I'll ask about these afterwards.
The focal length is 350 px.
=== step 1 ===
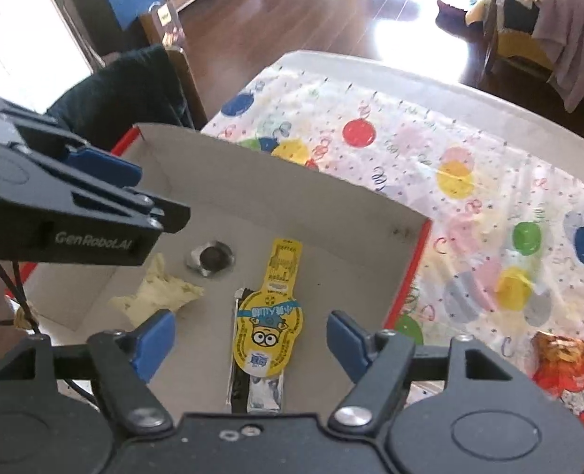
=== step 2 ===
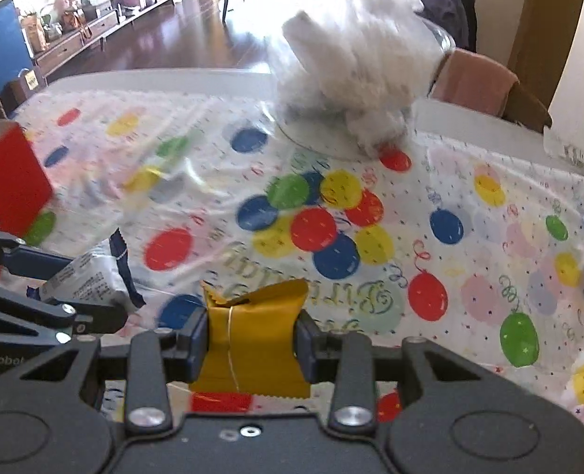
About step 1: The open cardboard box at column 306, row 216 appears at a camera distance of 11.8 in.
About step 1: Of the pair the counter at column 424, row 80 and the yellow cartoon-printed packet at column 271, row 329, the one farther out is the counter.
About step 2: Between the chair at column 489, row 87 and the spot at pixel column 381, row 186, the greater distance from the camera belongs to the chair at column 489, row 87.
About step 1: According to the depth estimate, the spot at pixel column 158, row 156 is 13.2 in from the camera.
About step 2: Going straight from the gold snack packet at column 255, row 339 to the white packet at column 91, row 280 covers 4.4 in.
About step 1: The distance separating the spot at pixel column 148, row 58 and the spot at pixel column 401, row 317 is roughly 22.6 in.
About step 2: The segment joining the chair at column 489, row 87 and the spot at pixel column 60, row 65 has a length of 109.9 in.
